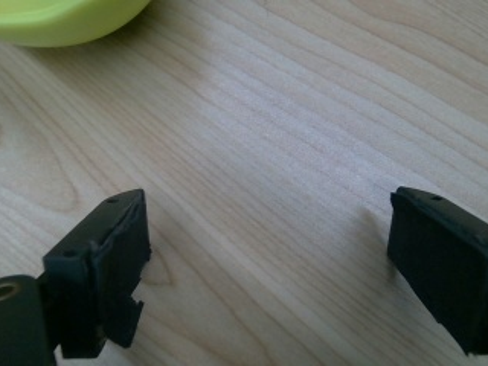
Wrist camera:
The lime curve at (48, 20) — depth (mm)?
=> 80 mm.
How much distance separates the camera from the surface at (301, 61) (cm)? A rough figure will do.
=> The surface at (301, 61) sits about 12 cm away.
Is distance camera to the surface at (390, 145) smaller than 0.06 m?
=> No
